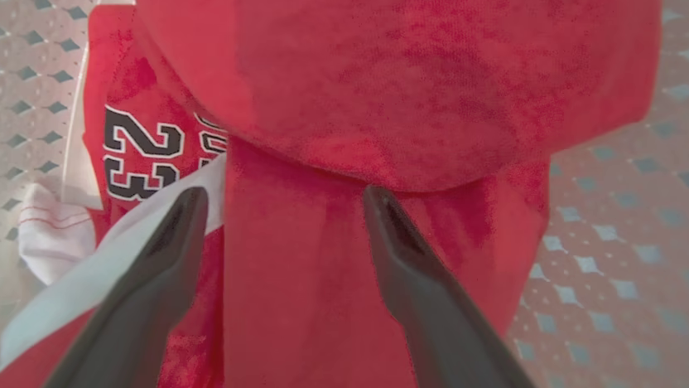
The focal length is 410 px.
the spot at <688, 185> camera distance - 4.6 inches.
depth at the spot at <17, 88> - 5.0 inches.
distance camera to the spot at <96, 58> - 5.8 inches.
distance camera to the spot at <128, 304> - 2.7 inches.
